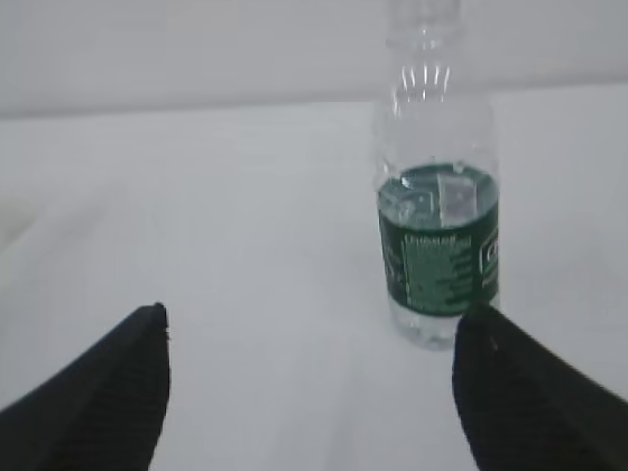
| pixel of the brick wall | not in the image |
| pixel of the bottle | (439, 201) |
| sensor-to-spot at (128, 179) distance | 50.8 cm |
